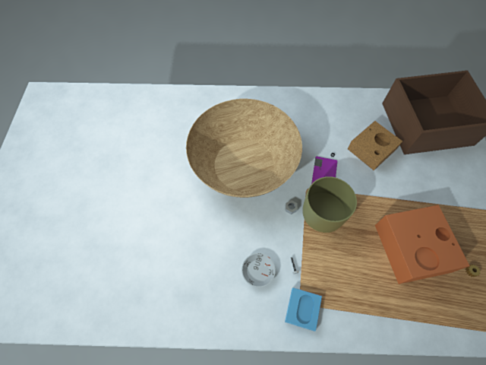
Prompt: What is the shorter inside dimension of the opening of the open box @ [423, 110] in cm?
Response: ~15.1cm

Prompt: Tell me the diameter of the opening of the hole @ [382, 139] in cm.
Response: ~3.9cm

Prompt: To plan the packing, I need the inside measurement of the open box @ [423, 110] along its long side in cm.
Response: ~17.2cm

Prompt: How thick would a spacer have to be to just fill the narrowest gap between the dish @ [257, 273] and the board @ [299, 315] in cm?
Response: ~4.1cm

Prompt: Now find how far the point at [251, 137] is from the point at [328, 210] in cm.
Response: ~25.6cm

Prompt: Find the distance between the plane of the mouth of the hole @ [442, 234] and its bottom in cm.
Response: ~1.5cm

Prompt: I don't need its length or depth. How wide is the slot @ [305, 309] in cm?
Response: ~2.9cm

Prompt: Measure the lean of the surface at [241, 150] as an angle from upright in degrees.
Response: ~90 deg

